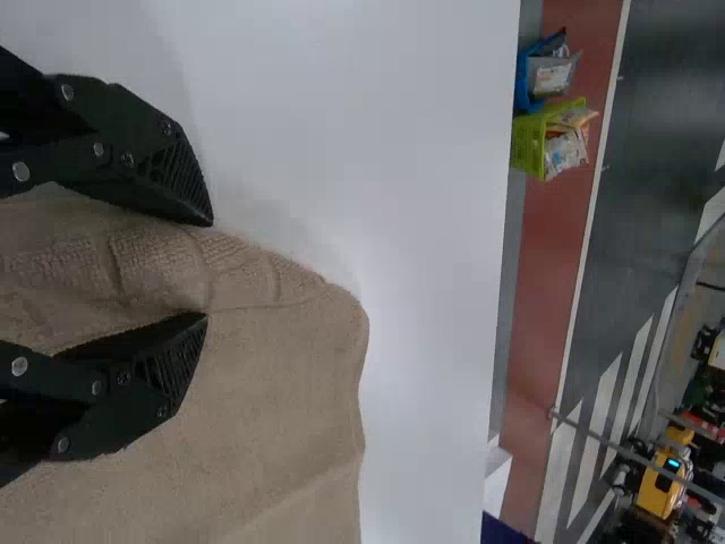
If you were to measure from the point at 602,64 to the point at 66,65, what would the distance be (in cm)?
272.5

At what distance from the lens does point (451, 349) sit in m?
0.385

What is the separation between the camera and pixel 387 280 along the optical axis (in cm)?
30.1

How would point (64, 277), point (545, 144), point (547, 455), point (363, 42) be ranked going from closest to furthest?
point (64, 277) → point (363, 42) → point (545, 144) → point (547, 455)

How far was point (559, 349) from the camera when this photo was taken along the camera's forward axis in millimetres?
3075

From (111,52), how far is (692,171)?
5486mm

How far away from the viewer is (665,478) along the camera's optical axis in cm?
579.4

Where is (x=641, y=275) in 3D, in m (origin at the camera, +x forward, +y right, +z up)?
(4.116, 2.611, -0.077)

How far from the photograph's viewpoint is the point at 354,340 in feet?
0.918

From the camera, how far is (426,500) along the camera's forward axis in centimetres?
43.4

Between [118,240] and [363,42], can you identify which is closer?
[118,240]

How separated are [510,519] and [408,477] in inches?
145.49

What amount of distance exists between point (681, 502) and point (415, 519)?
8.452 m

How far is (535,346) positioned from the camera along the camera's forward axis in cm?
273.9

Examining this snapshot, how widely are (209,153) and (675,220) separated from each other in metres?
5.391

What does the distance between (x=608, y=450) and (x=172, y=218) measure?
21.285ft

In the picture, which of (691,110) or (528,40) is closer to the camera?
(528,40)

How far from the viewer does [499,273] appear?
1.325 ft

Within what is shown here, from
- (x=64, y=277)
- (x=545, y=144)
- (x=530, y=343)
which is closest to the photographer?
(x=64, y=277)

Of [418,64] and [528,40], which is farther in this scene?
[528,40]

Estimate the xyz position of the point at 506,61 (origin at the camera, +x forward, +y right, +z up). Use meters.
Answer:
(0.322, 0.106, 0.150)

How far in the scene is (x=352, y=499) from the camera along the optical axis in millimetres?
336

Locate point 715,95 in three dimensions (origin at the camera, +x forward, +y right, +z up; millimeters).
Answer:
(4149, 3330, 1621)
